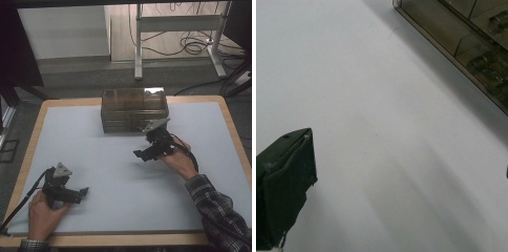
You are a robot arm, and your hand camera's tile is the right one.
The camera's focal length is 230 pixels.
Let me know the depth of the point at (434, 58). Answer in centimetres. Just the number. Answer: 18.1
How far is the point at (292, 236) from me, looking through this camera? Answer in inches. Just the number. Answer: 4.8
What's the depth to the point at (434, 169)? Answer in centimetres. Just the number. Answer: 13.9
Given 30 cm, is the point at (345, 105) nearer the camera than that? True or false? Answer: True
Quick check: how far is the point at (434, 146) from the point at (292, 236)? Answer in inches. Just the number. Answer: 3.8
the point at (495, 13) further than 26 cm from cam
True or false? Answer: False
